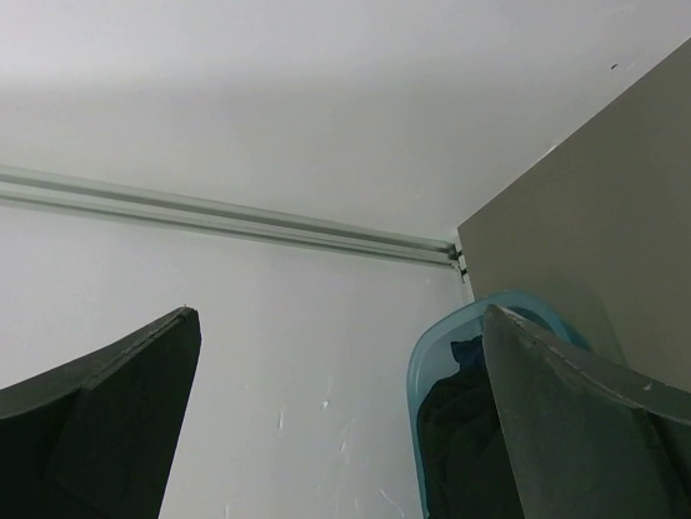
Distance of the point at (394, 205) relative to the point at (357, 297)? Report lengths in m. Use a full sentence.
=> The estimated distance from the point at (394, 205) to the point at (357, 297) is 0.130 m.
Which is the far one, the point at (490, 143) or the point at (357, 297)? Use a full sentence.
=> Seen from the camera, of the point at (490, 143) and the point at (357, 297) the further one is the point at (357, 297).
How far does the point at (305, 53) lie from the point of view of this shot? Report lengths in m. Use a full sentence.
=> Relative to the camera, the point at (305, 53) sits at a depth of 0.416 m.
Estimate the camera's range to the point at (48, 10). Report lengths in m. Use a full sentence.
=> Seen from the camera, the point at (48, 10) lies at a depth of 0.359 m.
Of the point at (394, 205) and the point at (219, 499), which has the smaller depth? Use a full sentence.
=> Weighing the point at (394, 205) against the point at (219, 499) for camera distance, the nearer is the point at (219, 499).
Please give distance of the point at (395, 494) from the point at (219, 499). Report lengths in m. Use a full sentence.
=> Measured point to point, the point at (395, 494) and the point at (219, 499) are 0.202 m apart.
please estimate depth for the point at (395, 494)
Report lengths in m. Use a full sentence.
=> The point at (395, 494) has a depth from the camera of 0.558 m.
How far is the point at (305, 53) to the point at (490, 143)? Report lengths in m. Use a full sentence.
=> The straight-line distance between the point at (305, 53) and the point at (490, 143) is 0.238 m.
